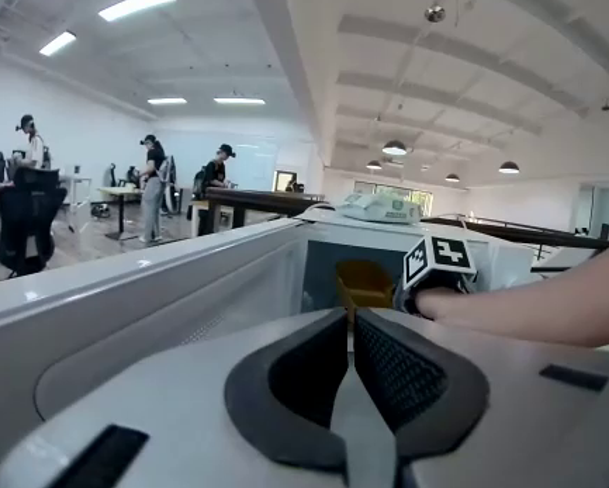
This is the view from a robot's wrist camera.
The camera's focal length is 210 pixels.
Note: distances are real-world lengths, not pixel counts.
1. Report the point-to-point distance between the point at column 251, row 158 and the point at column 263, row 37.
9.5ft
2. Estimate how far from the lens the point at column 367, row 149 is.
18.6ft
3. The point at column 186, row 121 — depth?
16.7ft
4. Is the point at column 252, row 111 less than 20ft away from where the picture was taken? Answer yes or no.
yes
5. How far into the scene is the point at column 172, row 135, counting from the camera?
17.1ft
